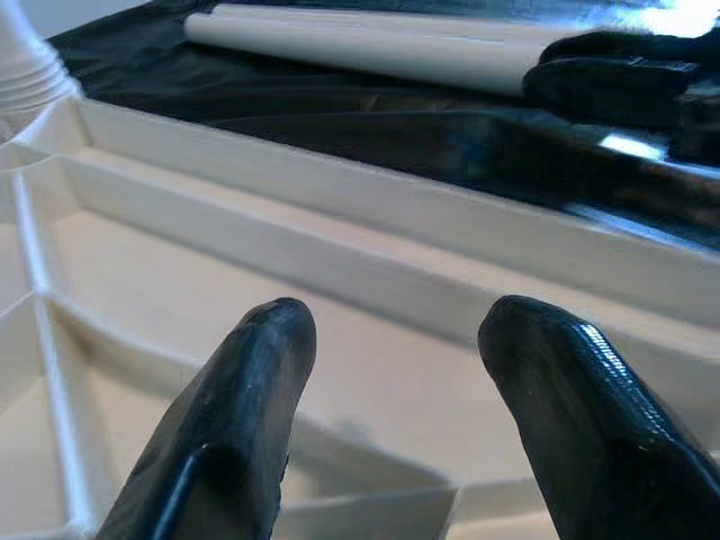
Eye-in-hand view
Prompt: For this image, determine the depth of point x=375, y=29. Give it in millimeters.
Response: 357 mm

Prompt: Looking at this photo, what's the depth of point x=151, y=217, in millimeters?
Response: 241 mm

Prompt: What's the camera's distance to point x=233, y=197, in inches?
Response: 9.9 in

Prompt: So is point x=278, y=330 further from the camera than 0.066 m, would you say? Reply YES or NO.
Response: YES

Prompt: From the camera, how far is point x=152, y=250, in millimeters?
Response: 232 mm

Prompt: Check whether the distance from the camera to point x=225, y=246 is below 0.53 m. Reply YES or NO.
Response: YES

